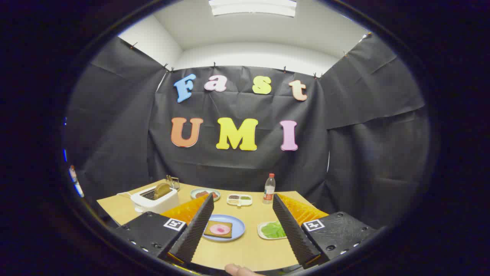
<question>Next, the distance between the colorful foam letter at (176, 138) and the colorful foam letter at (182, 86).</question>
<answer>Roughly 65.1 cm</answer>
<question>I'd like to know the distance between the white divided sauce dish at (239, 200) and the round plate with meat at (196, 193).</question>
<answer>Roughly 29.9 cm</answer>
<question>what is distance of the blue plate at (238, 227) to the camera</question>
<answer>Roughly 39.3 cm</answer>
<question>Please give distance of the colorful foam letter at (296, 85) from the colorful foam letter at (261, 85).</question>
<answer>Roughly 38.3 cm</answer>
